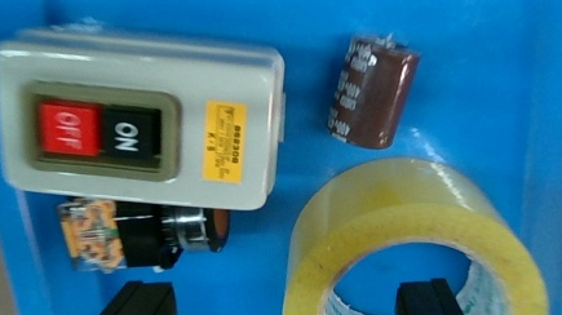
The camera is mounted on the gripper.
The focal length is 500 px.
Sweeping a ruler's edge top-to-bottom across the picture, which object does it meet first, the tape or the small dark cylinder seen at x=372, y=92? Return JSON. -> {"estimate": "the small dark cylinder"}
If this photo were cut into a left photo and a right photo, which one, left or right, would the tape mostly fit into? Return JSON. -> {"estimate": "right"}
